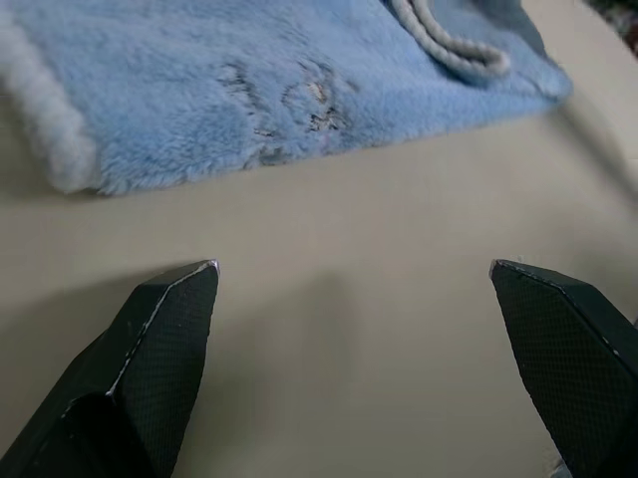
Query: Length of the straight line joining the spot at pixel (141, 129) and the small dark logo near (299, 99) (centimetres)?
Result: 5.5
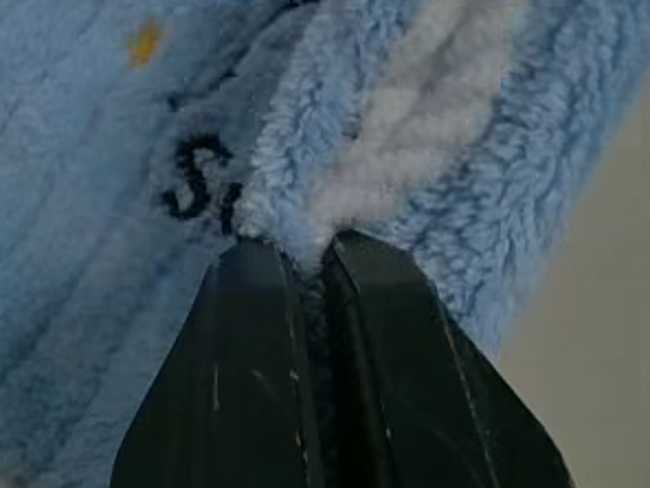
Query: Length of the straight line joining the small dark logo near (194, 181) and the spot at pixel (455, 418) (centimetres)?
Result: 5.5
